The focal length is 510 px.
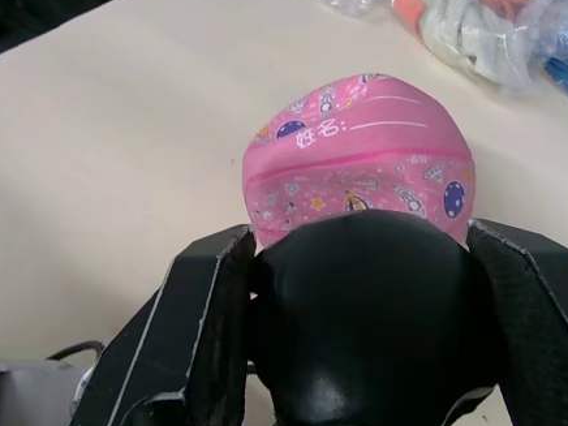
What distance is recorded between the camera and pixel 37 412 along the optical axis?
290 mm

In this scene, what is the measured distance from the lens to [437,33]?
56.4 cm

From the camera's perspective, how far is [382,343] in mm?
74

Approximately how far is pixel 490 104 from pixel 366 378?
531mm

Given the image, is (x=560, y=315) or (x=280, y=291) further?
(x=280, y=291)

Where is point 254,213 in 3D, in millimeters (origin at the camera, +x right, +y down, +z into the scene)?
(-20, 0, 356)

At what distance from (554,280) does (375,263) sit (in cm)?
2.7

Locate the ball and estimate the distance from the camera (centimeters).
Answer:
(357, 166), 32.3 centimeters

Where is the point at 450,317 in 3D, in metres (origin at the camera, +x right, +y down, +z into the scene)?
(0.026, 0.016, 0.078)

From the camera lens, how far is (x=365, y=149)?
318 millimetres

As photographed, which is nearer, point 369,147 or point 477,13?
point 369,147

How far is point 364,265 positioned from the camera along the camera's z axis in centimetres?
8.3

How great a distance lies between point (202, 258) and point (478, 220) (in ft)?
0.166

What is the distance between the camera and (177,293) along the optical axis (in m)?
0.071

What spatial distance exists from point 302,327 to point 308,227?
0.075 ft

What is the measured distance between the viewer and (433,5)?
1.902ft

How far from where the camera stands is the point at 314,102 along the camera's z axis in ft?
1.145

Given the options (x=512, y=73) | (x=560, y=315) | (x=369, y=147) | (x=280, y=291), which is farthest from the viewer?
(x=512, y=73)
